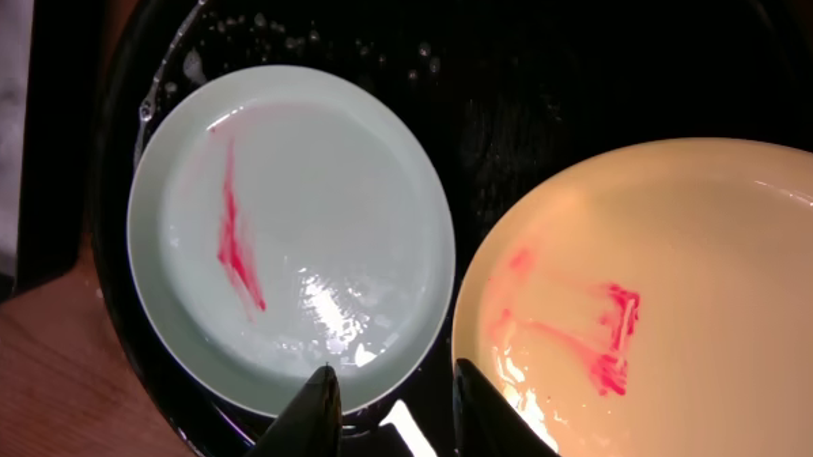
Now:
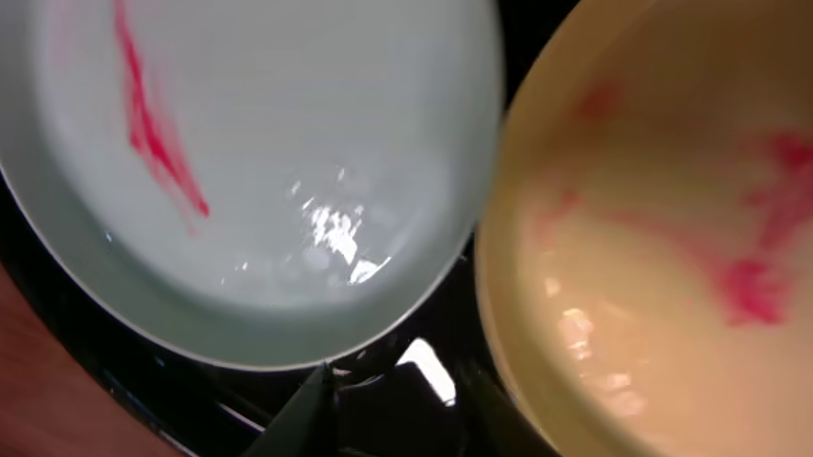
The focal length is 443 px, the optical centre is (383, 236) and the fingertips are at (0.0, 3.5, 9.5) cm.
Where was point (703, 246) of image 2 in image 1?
[581, 347]
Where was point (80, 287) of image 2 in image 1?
[168, 351]
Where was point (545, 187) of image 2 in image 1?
[493, 307]
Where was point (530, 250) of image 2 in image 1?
[483, 346]
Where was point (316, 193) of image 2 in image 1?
[340, 304]
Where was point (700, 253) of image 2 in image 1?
[580, 351]
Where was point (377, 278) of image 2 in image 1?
[374, 362]
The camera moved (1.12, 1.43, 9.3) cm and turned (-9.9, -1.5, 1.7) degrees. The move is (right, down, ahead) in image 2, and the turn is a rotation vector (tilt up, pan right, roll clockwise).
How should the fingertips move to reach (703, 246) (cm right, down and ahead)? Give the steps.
Match in image 1: (581, 347)
Lens distortion: small
Corrected for the turn = (581, 347) rotated by (9.9, 1.5, -1.7) degrees = (592, 263)
Shift in x = 592 − 703 = -111 px
Pixels from centre = 592 − 383 = 209 px
Depth = (focal length × move right − pixels from centre × move ahead) ÷ shift = (443 × 1.12 − 209 × 9.3) ÷ (-111) = (496.16 − 1943.7) ÷ (-111) = -1447.54 ÷ (-111) = 13.0 cm
Right of the camera = (x − centre x) × depth ÷ focal length = (703 − 383) × 13.0 ÷ 443 = 9.4 cm
Down from the camera = (y − centre y) × depth ÷ focal length = (246 − 236) × 13.0 ÷ 443 = 0.3 cm
From the fingertips = (right, down, depth) − fingertips = (9.4, 0.3, 13.0) − (0.0, 3.5, 9.5) = (9.4, -3.2, 3.5) cm
Between the fingers? no
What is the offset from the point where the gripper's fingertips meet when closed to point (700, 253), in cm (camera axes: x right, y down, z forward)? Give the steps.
Match in image 1: (580, 351)
Lens distortion: small
Corrected for the turn = (580, 351) rotated by (9.9, 1.5, -1.7) degrees = (590, 267)
Shift in x = 590 − 700 = -110 px
Pixels from centre = 590 − 383 = 207 px
Depth = (focal length × move right − pixels from centre × move ahead) ÷ shift = (443 × 1.12 − 207 × 9.3) ÷ (-110) = (496.16 − 1925.1) ÷ (-110) = -1428.94 ÷ (-110) = 13.0 cm
Right of the camera = (x − centre x) × depth ÷ focal length = (700 − 383) × 13.0 ÷ 443 = 9.3 cm
Down from the camera = (y − centre y) × depth ÷ focal length = (253 − 236) × 13.0 ÷ 443 = 0.5 cm
From the fingertips = (right, down, depth) − fingertips = (9.3, 0.5, 13.0) − (0.0, 3.5, 9.5) = (9.3, -3.0, 3.5) cm
Between the fingers? no
